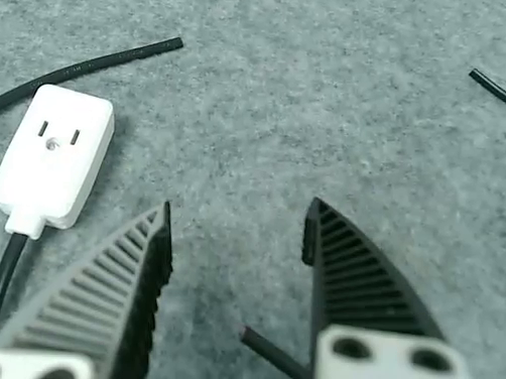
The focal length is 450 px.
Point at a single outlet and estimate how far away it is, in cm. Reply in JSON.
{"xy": [52, 158], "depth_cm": 15.9}
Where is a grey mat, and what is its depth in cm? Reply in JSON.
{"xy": [352, 46], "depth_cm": 24.0}
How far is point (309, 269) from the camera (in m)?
0.17
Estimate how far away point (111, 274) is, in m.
0.09
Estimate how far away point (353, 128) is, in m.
0.21
